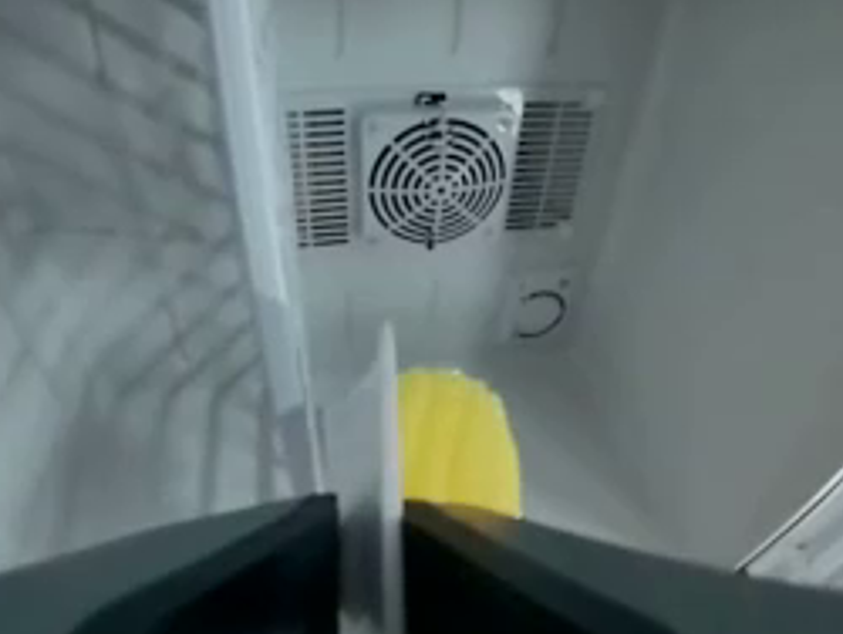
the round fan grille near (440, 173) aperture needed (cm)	8
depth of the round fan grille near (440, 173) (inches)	11
